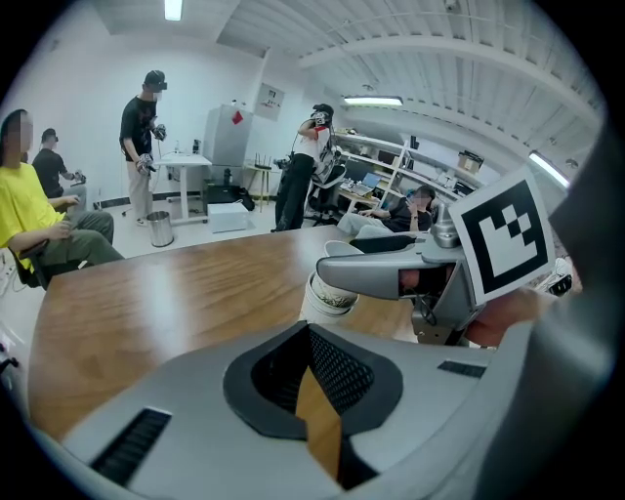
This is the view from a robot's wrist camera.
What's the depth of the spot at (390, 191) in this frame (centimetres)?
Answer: approx. 240.0 centimetres
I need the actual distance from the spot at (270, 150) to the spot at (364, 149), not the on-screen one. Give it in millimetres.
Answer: approx. 2025 millimetres
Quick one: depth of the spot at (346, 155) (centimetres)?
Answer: approx. 292.6 centimetres
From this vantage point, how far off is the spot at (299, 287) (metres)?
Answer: approx. 0.313 metres
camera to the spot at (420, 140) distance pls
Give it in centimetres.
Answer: approx. 327.1 centimetres
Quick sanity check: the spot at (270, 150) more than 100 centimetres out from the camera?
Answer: yes
